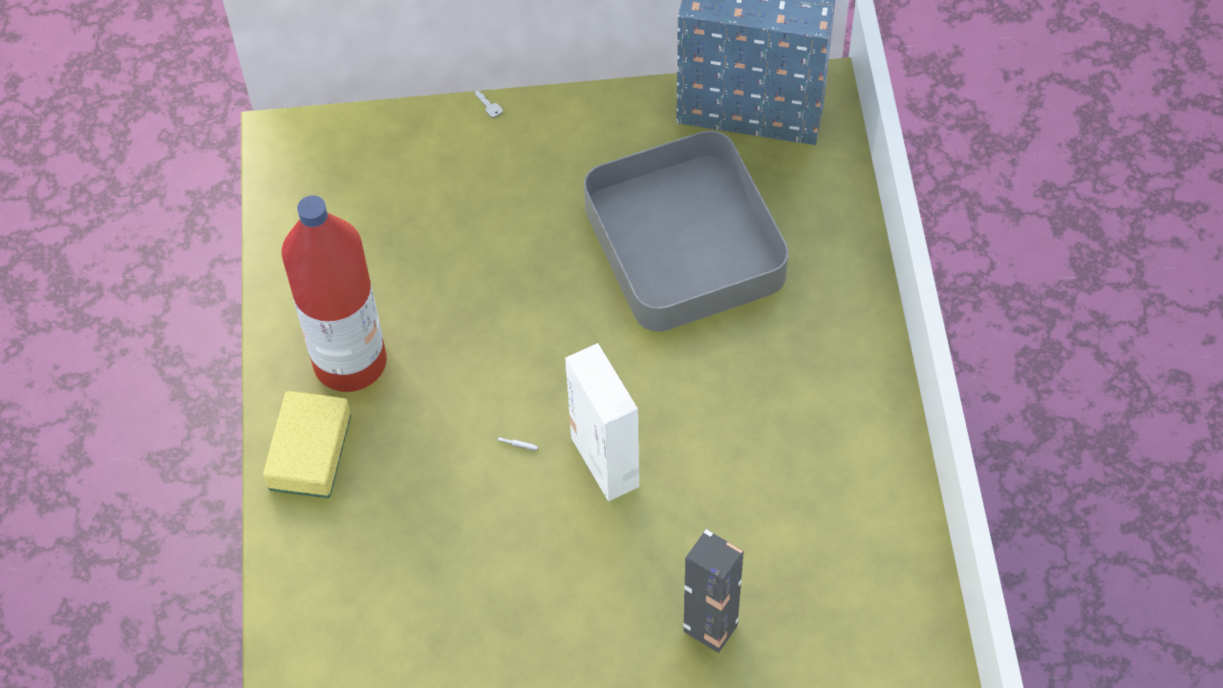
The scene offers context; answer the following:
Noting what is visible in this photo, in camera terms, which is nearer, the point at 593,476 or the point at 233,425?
the point at 593,476

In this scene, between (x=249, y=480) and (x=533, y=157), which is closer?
(x=249, y=480)

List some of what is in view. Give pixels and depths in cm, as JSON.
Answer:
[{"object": "bin", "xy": [685, 230], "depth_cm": 248.0}, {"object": "key", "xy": [489, 107], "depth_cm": 258.6}]

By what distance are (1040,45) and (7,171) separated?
1839 millimetres

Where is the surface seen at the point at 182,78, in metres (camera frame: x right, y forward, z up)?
(-0.770, 3.625, 0.475)

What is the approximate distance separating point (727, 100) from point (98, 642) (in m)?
1.31

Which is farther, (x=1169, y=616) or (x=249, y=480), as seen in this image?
(x=1169, y=616)

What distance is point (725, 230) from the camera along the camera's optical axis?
2.48 m

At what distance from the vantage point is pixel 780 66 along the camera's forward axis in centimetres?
243.4

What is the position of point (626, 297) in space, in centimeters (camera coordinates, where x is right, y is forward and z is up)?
(1.8, 242.9, 5.6)

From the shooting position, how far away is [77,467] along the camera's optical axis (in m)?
3.21

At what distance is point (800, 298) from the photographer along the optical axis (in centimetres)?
242.9

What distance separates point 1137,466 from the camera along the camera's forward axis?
317.6 cm

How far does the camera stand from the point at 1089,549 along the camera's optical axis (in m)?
3.10

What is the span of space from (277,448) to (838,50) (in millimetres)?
1009

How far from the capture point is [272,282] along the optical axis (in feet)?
8.06

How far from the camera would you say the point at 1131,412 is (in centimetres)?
322.7

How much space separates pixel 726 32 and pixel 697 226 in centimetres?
24.2
